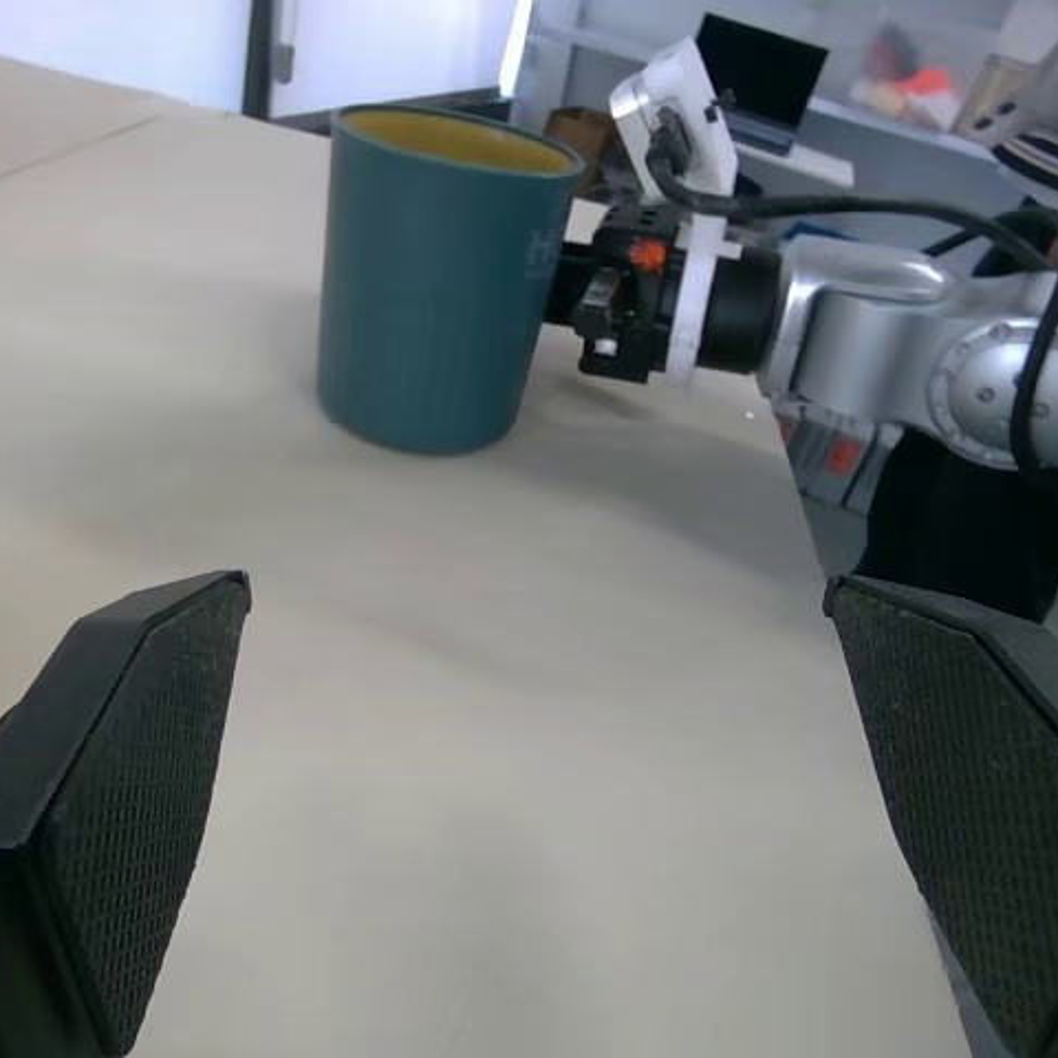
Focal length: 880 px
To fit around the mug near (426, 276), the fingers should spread 3.0 in.
